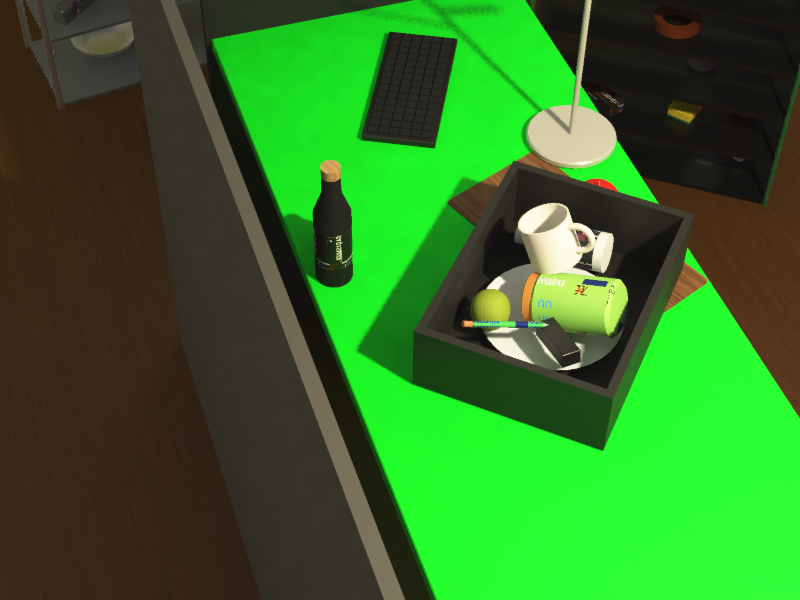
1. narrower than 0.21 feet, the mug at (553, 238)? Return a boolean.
false
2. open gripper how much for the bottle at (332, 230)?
approx. 0.2 feet
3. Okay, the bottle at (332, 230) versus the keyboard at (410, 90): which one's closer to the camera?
the bottle
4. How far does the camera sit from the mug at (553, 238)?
approx. 7.0 feet
